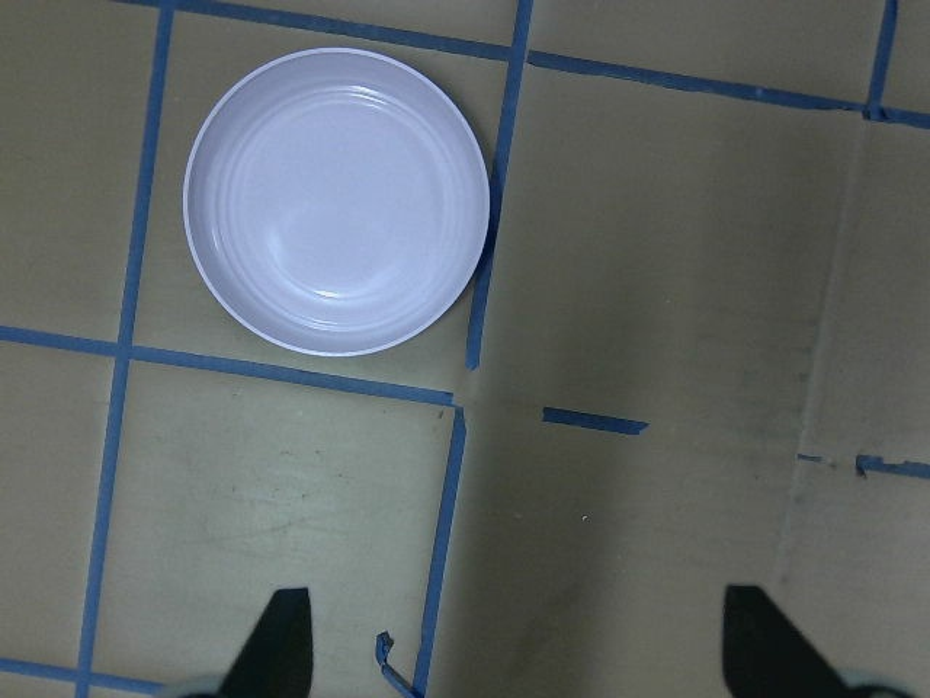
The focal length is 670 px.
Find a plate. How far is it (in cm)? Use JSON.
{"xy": [337, 175], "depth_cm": 45.8}
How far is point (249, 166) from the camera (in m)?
0.455
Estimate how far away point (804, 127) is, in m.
0.462
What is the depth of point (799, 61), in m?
0.459
